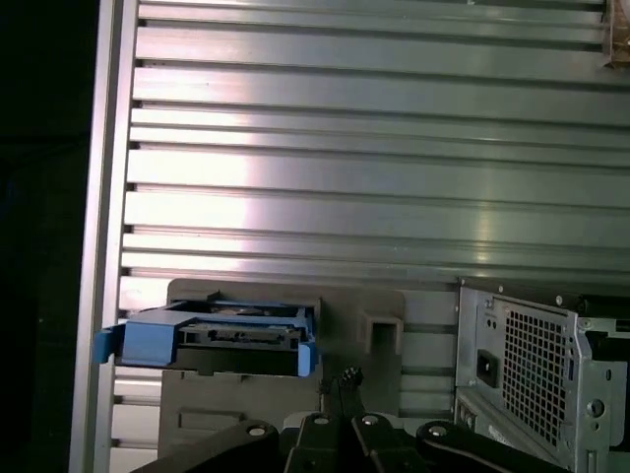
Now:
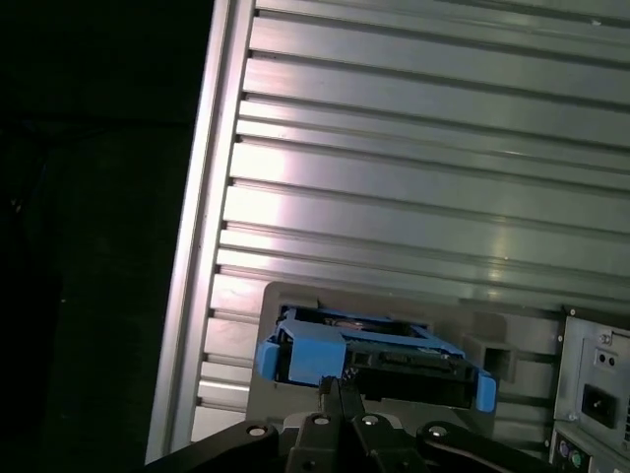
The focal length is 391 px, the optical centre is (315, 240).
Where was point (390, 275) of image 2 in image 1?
[289, 262]
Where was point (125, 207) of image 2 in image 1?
hidden
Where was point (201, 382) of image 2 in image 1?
[116, 381]
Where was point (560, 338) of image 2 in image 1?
[457, 308]
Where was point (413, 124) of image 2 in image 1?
[300, 115]
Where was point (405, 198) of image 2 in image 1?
[297, 187]
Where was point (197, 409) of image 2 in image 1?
[115, 407]
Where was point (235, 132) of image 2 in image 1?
[129, 139]
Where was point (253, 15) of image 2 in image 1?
[138, 25]
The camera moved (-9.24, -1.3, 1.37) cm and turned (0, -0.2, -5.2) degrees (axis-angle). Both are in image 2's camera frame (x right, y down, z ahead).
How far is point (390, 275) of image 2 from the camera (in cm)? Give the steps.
Match in image 1: (289, 262)
Lens distortion: small
With the camera's turn undone = (289, 262) rotated by (0, 0.2, 5.2) degrees = (288, 260)
Disparity in x = 288 − 390 = -102 px
Pixels from centre = 288 − 315 = -27 px
Depth = (focal length × move right − pixels from centre × move ahead) ÷ disparity = (391 × (-9.24) − (-27) × 1.37) ÷ (-102) = (-3612.84 − (-36.99)) ÷ (-102) = -3575.85 ÷ (-102) = 35.1 cm
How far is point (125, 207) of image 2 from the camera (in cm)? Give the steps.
Match in image 1: hidden, so can't triangulate
Depth by eye ≈ 112.9 cm
